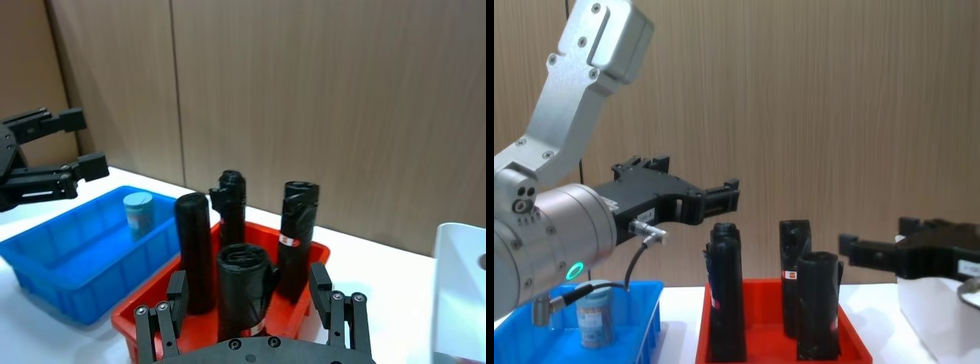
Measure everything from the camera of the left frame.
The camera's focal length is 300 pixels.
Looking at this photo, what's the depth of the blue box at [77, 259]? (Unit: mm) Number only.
494
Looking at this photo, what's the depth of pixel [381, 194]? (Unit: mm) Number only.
518
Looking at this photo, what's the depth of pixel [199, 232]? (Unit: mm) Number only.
351
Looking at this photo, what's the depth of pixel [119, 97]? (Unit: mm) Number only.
742
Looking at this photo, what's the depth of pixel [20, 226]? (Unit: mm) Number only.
606
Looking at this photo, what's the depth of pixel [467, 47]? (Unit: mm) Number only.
380
